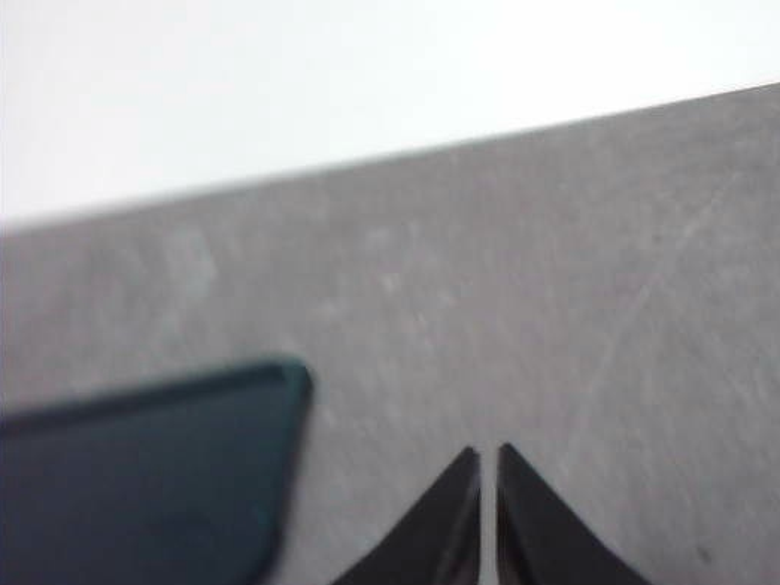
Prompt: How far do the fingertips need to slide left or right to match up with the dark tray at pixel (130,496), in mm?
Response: 170 to the left

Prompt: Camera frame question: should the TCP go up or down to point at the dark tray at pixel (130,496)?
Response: down

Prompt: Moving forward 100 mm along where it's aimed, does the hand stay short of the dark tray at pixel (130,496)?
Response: yep

